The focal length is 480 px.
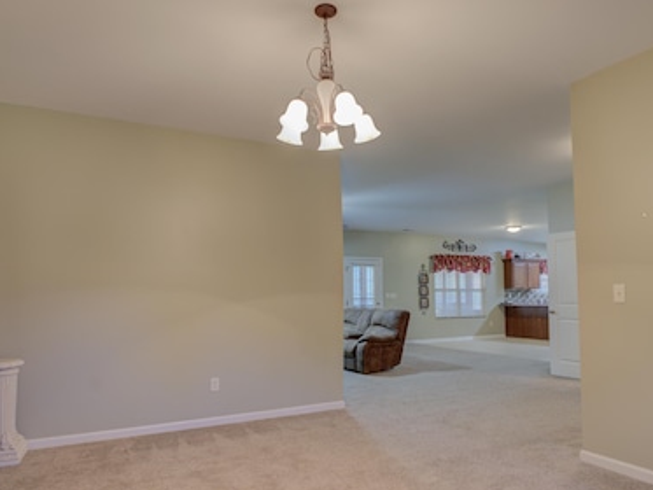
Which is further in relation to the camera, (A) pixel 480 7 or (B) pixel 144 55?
(B) pixel 144 55

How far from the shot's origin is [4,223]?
364 centimetres

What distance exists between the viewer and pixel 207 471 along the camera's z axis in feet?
9.96

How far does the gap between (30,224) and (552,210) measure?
6.09 metres

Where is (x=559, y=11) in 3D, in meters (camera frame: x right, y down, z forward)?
(1.22, -1.21, 2.57)

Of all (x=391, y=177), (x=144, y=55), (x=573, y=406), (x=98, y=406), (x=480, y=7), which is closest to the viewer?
(x=480, y=7)

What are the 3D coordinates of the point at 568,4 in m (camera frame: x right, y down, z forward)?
(1.24, -1.22, 2.51)

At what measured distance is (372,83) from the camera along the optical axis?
341 centimetres

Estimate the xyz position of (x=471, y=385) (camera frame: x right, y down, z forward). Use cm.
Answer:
(174, 170, 564)

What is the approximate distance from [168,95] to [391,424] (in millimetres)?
3183

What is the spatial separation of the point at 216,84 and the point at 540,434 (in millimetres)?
3583

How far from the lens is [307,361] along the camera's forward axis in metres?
4.63

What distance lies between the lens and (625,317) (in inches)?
117

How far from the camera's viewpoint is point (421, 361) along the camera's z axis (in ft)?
25.5

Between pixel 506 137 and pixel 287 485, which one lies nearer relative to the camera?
pixel 287 485

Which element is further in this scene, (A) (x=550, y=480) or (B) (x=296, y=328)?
(B) (x=296, y=328)

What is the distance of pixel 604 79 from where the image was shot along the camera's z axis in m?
3.20

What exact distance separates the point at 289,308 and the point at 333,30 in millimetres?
2641

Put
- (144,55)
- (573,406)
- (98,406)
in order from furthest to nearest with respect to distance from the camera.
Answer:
(573,406) → (98,406) → (144,55)

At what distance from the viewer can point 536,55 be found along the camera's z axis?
3.01 m

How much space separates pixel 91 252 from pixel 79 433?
1.41m

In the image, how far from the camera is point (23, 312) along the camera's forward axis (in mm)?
3636

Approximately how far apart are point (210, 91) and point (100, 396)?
8.24 ft
